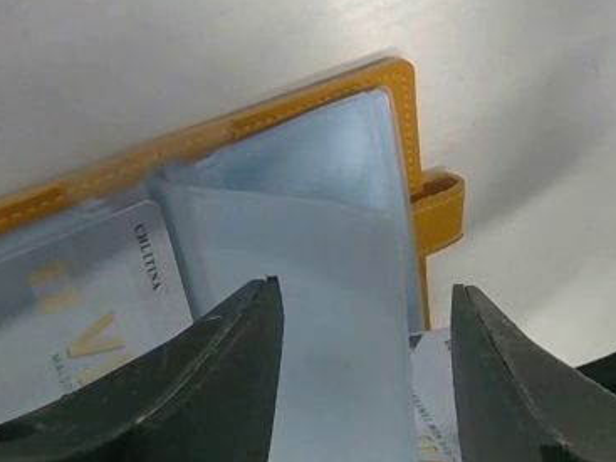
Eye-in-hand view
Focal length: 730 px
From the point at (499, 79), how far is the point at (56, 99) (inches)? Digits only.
5.6
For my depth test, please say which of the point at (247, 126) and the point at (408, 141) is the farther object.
point at (408, 141)
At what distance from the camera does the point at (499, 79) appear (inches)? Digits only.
9.4
